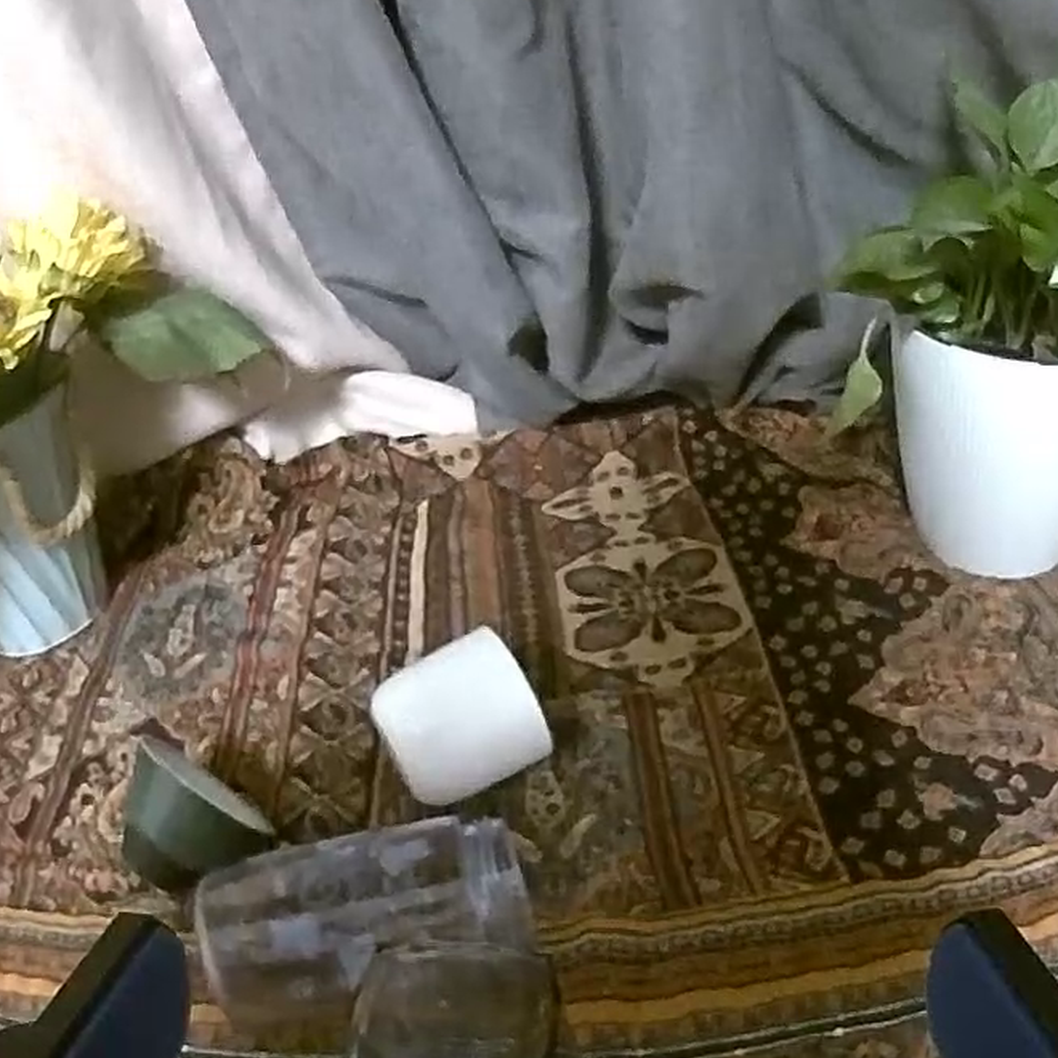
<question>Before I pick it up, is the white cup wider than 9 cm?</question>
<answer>No.</answer>
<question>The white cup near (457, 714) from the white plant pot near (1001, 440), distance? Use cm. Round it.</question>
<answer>Approx. 31 cm.</answer>
